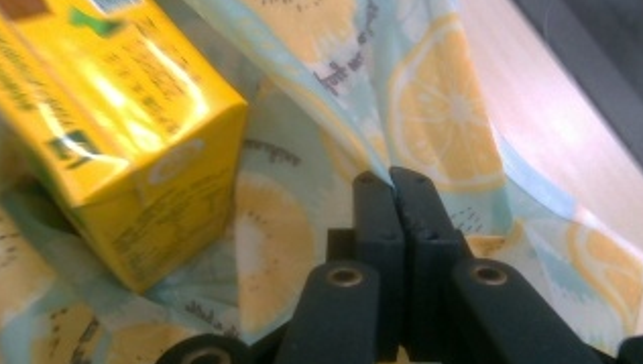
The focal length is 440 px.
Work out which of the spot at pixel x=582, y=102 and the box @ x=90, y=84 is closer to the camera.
The box @ x=90, y=84.
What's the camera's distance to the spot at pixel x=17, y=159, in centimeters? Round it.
15 cm.
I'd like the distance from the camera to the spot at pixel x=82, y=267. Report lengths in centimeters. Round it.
17 cm.
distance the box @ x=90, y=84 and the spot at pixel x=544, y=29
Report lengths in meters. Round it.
1.68 m.
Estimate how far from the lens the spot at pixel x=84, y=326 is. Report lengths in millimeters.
147 mm.
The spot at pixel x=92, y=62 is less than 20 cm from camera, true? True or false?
True.
